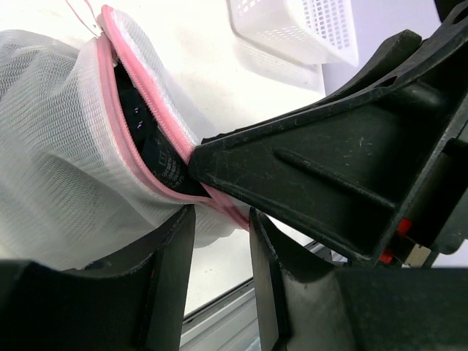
With respect to the gripper tips, the lateral displacement of the laundry bag at (101, 131) is 1.7 inches to the left.
Relative to the camera, the laundry bag at (101, 131) sits at a depth of 4.2 inches.
